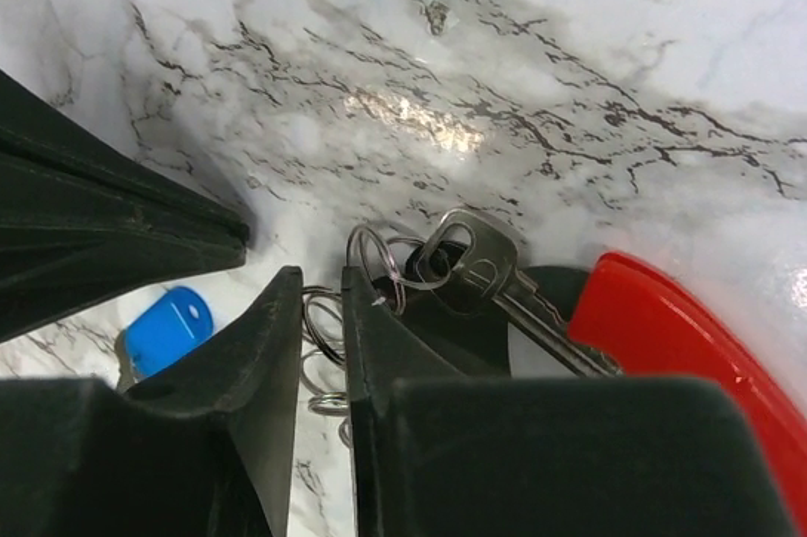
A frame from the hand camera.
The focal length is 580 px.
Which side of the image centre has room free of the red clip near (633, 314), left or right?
Left.

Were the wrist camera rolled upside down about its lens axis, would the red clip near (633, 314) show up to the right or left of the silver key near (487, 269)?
Left.

